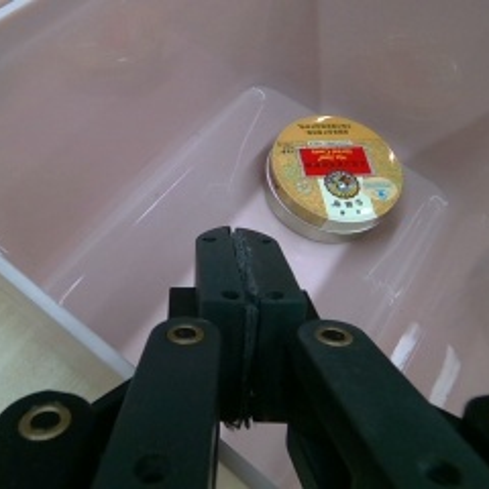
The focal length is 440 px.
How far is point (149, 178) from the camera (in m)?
0.248
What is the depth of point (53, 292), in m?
0.213
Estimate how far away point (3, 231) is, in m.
0.168
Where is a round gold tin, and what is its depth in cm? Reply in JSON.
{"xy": [335, 168], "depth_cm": 23.1}
